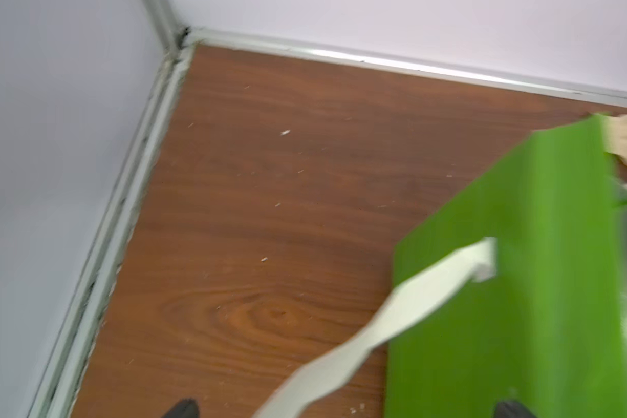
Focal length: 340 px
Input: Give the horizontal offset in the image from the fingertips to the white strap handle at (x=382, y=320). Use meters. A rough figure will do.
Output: Best guess: 0.02 meters right.
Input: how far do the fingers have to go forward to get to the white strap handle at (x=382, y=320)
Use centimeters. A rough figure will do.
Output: The white strap handle at (x=382, y=320): 6 centimeters.
